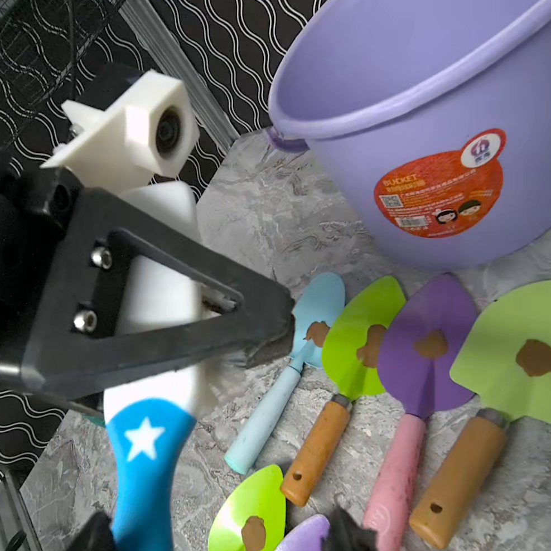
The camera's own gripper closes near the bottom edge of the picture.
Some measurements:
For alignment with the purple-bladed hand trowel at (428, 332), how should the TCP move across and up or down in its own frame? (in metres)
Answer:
To line the gripper up with the purple-bladed hand trowel at (428, 332) in its own frame, it should move 0.160 m right and 0.053 m down.
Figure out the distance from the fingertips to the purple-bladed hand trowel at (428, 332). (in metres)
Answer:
Distance from the claw tips to the purple-bladed hand trowel at (428, 332) is estimated at 0.264 m.
